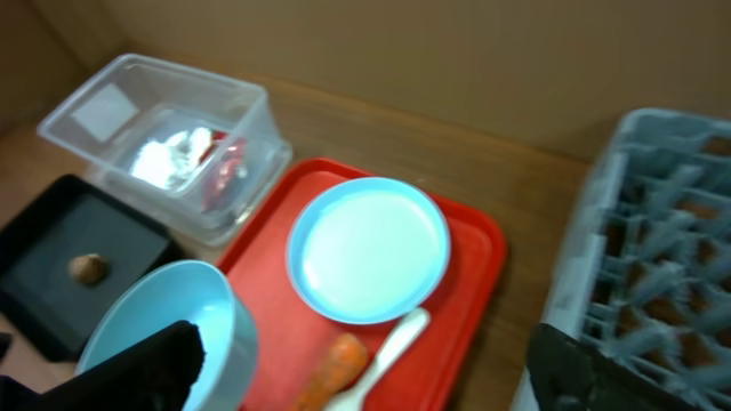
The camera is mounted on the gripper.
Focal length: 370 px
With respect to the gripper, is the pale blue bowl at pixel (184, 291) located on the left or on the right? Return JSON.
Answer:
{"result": "left"}
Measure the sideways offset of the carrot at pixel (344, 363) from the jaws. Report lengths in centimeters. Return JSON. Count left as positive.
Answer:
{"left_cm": 1.7}
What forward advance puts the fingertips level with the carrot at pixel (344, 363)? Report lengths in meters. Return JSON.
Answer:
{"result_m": 0.177}
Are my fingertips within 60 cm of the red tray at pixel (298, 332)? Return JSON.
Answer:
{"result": true}
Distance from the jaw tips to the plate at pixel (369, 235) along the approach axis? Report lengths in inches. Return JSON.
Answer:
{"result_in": 12.5}
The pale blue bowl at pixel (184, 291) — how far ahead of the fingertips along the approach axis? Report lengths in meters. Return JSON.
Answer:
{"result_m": 0.148}
